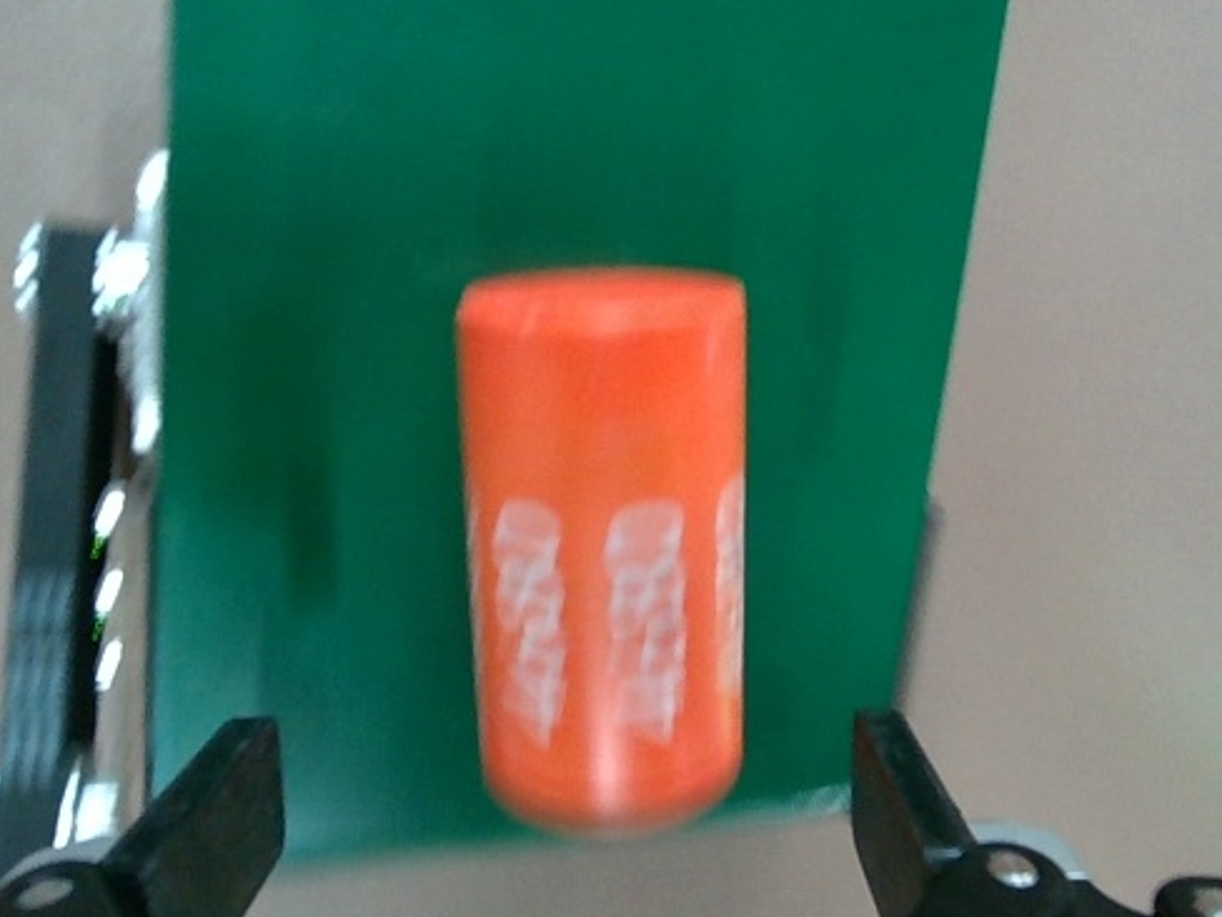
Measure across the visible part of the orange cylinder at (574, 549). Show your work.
True size ≈ 4.4 cm
Edges: (469, 549), (742, 549)
Size in the image = 742 − 469 = 273 px
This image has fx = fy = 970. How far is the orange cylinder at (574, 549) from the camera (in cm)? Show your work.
Distance from the camera = focal length × true size / size in the image = 970 × 4.4 / 273 = 15.6 cm
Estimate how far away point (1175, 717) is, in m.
0.34
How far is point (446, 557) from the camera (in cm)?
17.7
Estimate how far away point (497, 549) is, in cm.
15.2
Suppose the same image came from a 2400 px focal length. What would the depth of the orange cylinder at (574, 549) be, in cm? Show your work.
Distance from the camera = focal length × true size / size in the image = 2400 × 4.4 / 273 = 38.7 cm
